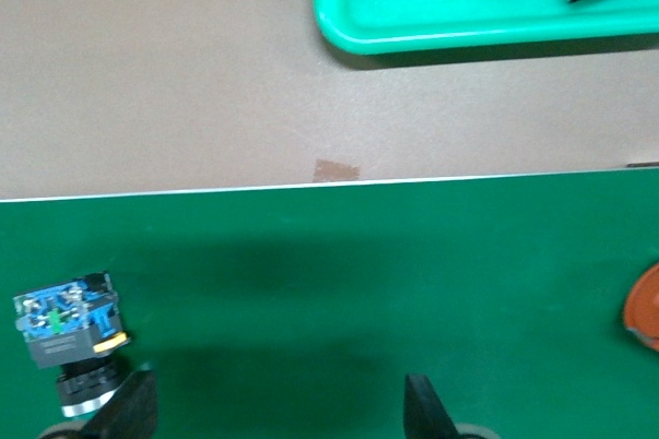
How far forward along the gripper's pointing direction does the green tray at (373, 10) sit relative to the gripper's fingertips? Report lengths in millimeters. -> 121 mm
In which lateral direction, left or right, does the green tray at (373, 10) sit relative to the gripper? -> right
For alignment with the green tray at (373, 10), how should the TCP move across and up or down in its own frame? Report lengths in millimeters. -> right 50 mm, up 185 mm
